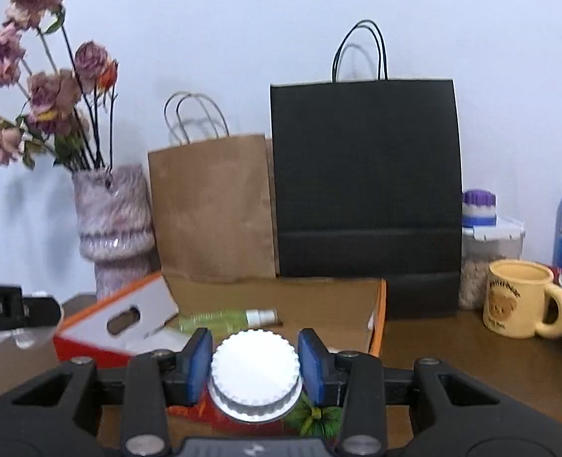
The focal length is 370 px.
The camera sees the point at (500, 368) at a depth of 332 millimeters.
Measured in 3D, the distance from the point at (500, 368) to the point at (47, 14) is 1011 millimeters.
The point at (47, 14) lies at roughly 590 millimeters from the camera.
